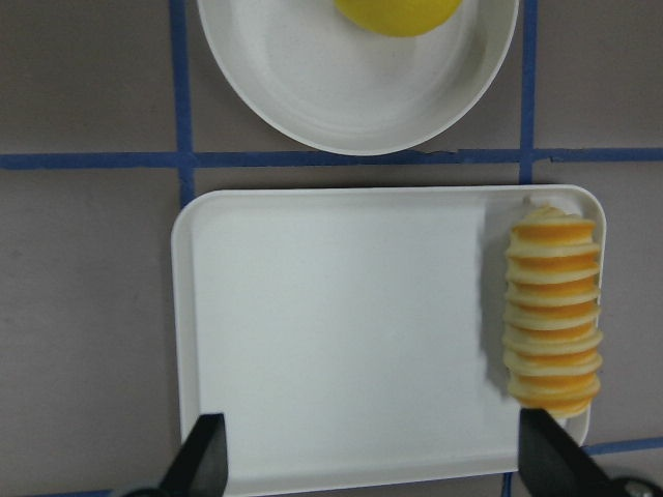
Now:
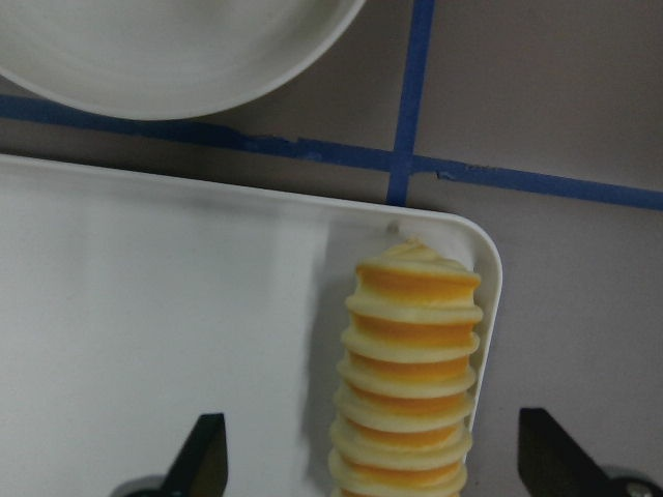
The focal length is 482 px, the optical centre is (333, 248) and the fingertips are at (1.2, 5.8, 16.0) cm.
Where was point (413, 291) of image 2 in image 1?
[557, 236]
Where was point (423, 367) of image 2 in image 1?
[569, 284]
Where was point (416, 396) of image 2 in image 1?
[568, 304]
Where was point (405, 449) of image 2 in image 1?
[563, 341]
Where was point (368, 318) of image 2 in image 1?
[528, 259]
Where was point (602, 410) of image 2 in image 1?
out of view
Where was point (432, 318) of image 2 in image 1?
[572, 252]
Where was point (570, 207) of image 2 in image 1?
[643, 167]
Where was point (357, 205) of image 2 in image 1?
[503, 188]
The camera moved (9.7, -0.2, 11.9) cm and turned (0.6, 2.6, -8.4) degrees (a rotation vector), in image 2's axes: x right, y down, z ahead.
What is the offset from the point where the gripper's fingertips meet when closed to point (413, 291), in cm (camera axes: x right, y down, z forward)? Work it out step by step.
Match in image 1: (557, 236)
Lens distortion: small
Without the rotation = (557, 236) rotated by (-0.6, -2.6, 8.4) degrees = (530, 272)
Parallax in x = 530 - 413 = 117 px
Pixels from centre = 530 - 333 = 197 px
Depth = (focal length × move right - pixels from centre × move ahead) / parallax = (482 × 9.7 - 197 × 11.9) / 117 = (4675.4 - 2344.3) / 117 = 2331.1 / 117 = 19.9 cm
Right of the camera = (x - centre x) × depth / focal length = (413 - 333) × 19.9 / 482 = 3.3 cm
Down from the camera = (y - centre y) × depth / focal length = (291 - 248) × 19.9 / 482 = 1.8 cm
Offset = (right, down, depth) - fingertips = (3.3, 1.8, 19.9) - (1.2, 5.8, 16.0) = (2.1, -4.0, 3.9) cm
Between the fingers? no
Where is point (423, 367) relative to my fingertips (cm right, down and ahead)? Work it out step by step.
Match in image 1: (569, 284)
Lens distortion: small
Without the rotation = (569, 284) rotated by (-0.6, -2.6, 8.4) degrees = (535, 320)
Parallax in x = 535 - 423 = 112 px
Pixels from centre = 535 - 333 = 202 px
Depth = (focal length × move right - pixels from centre × move ahead) / parallax = (482 × 9.7 - 202 × 11.9) / 112 = (4675.4 - 2403.8) / 112 = 2271.6 / 112 = 20.3 cm
Right of the camera = (x - centre x) × depth / focal length = (423 - 333) × 20.3 / 482 = 3.8 cm
Down from the camera = (y - centre y) × depth / focal length = (367 - 248) × 20.3 / 482 = 5.0 cm
Offset = (right, down, depth) - fingertips = (3.8, 5.0, 20.3) - (1.2, 5.8, 16.0) = (2.6, -0.8, 4.3) cm
Between the fingers? no
